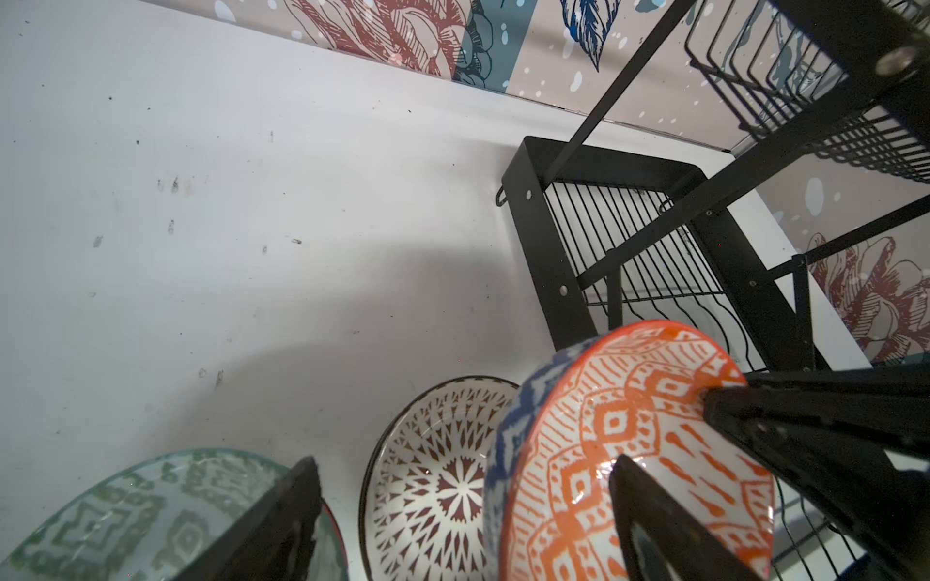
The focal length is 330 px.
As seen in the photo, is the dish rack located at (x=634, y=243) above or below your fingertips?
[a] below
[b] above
b
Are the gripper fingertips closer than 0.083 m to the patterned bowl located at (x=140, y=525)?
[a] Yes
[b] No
b
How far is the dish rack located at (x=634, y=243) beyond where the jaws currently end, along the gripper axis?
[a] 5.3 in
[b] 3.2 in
a
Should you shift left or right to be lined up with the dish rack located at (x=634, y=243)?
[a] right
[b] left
a
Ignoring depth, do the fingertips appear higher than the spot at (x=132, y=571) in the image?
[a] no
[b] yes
b
